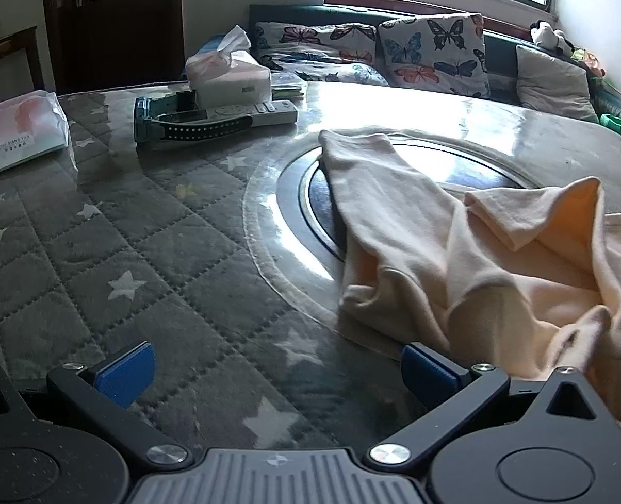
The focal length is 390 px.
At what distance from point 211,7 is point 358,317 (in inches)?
83.96

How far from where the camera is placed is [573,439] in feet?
0.185

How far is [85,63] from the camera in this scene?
6.342ft

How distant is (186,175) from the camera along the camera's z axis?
1.016 feet

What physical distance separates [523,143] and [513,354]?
406 mm

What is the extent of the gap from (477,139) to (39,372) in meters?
0.485

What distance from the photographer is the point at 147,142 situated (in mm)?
360

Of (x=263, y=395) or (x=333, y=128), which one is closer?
(x=263, y=395)

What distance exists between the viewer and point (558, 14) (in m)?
2.253

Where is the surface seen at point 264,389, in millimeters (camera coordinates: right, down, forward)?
(-20, 63, 165)

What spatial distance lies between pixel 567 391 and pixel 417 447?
0.156 ft

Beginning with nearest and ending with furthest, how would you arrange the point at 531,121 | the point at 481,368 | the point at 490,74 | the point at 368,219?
the point at 481,368, the point at 368,219, the point at 531,121, the point at 490,74

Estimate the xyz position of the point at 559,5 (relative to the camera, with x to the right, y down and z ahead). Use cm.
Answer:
(216.8, -205.4, 220.2)

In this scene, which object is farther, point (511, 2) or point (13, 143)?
point (511, 2)

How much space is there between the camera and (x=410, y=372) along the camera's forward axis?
130mm

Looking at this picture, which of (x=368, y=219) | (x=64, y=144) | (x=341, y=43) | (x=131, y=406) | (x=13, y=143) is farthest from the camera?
(x=341, y=43)

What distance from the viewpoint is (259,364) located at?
176 mm

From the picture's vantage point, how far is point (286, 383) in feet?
0.553

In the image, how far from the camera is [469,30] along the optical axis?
171.0cm

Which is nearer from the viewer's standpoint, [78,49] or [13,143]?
[13,143]

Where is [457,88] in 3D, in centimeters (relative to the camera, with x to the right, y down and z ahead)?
(80.0, -86.2, 180.6)

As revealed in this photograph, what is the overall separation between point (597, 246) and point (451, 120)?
1.099 feet

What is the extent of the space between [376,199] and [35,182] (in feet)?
1.027
